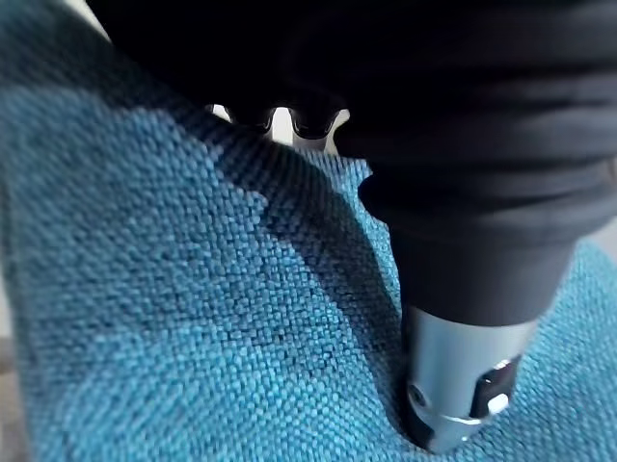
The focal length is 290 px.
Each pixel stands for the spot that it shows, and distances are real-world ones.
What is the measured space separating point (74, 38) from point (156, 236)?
6.6 centimetres

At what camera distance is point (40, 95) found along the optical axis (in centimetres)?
8.5

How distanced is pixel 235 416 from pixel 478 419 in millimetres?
69

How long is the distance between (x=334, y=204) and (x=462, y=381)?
0.059 m

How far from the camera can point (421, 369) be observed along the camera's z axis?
0.081m

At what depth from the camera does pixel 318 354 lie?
0.088m

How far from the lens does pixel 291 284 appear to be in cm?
8.7

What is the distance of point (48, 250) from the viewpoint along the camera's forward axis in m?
0.085

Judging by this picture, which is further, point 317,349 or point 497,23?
point 317,349

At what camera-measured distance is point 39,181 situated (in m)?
0.088

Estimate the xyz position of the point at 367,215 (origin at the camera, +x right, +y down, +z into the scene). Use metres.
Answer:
(0.017, -0.008, 0.095)

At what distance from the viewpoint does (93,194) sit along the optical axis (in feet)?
0.292

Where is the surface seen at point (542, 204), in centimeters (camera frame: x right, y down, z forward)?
(4.6, -0.7, 5.9)

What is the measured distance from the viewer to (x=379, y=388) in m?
0.092

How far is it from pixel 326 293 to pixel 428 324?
31 millimetres

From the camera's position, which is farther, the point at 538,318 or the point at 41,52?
the point at 41,52

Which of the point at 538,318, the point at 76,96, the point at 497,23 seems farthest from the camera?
the point at 76,96

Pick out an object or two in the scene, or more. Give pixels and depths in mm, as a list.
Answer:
- blue cloth (146, 290): 88 mm
